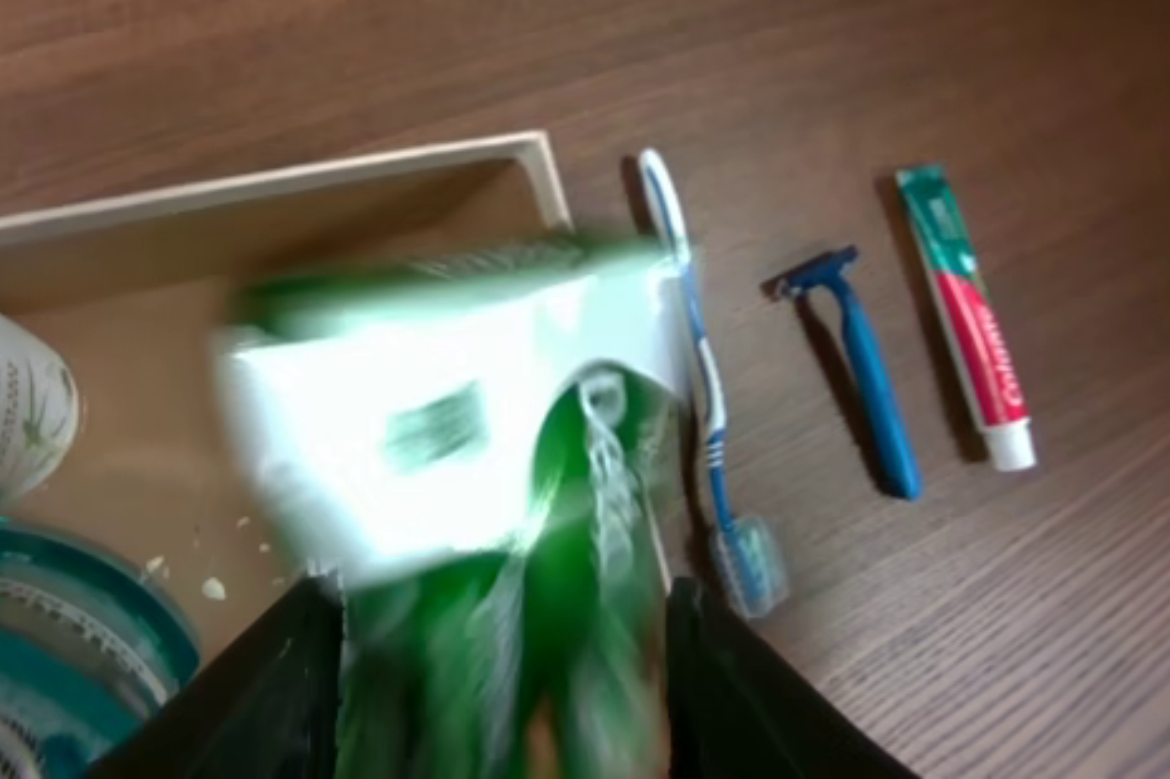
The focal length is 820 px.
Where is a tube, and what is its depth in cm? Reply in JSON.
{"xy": [992, 386], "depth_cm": 36.3}
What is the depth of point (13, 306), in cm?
24.3
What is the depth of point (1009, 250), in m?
0.399
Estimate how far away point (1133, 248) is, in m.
0.430
